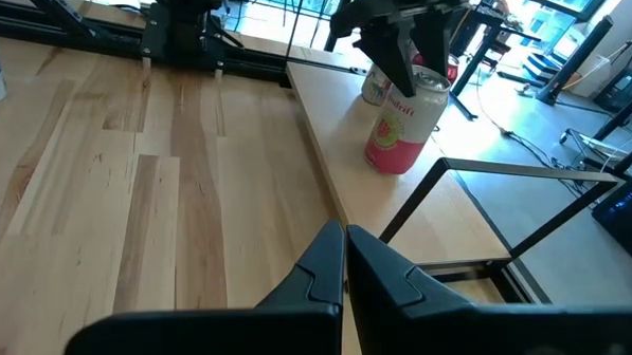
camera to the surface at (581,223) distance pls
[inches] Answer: Roughly 89.9 in
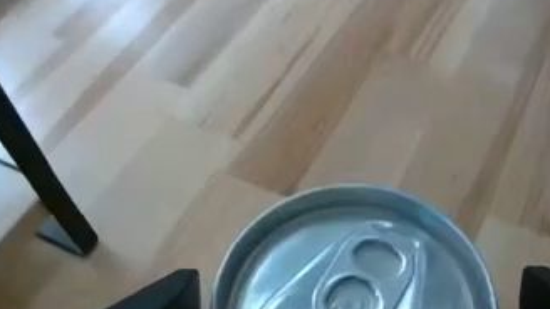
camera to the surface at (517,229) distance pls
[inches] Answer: Roughly 9.5 in
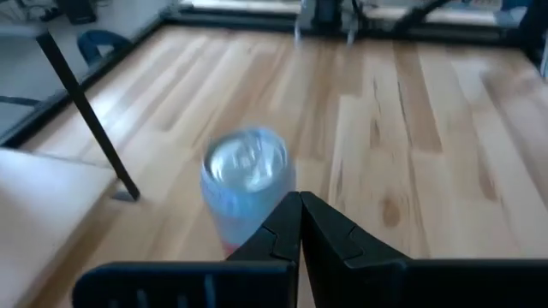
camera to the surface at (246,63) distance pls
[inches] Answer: Roughly 19.9 in
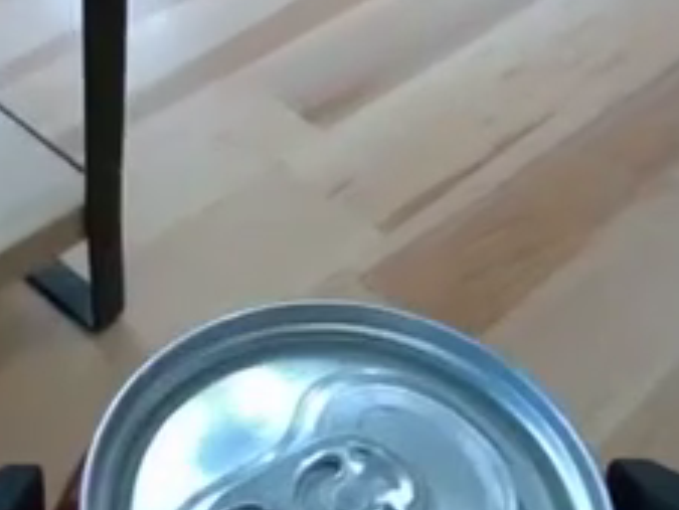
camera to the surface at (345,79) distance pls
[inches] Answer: Roughly 14.2 in
